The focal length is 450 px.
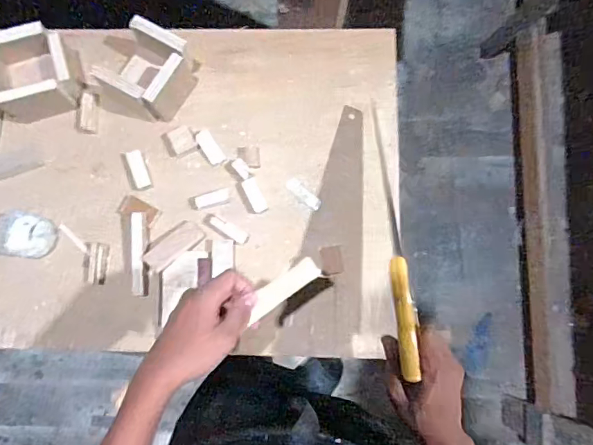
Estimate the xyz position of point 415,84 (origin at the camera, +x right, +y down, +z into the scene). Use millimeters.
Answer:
(394, -461, 1544)

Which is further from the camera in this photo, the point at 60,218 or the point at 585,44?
the point at 585,44

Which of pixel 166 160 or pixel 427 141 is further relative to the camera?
pixel 427 141

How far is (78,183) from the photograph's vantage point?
680 millimetres

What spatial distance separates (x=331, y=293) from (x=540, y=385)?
2.947ft

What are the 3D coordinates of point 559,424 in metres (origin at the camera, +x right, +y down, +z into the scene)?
(0.763, 0.590, 1.380)

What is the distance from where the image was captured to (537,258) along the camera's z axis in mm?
1299

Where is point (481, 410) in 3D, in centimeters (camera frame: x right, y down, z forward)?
(55.7, 57.0, 141.2)

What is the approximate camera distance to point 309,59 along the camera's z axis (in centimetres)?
74.6

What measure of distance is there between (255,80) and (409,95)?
95.2 centimetres

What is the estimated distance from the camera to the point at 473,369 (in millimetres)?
1433

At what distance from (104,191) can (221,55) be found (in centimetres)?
28.9

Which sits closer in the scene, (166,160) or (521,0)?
(166,160)

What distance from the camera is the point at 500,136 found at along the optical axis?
4.925 ft

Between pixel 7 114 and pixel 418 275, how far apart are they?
3.995 ft

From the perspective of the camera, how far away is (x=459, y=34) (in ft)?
5.000

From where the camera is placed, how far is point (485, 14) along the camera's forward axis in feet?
4.934

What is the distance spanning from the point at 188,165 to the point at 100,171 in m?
0.140

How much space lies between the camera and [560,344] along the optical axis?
135.9 cm

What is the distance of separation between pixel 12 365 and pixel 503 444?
4.861 ft

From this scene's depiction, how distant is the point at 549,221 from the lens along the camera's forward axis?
4.292 ft
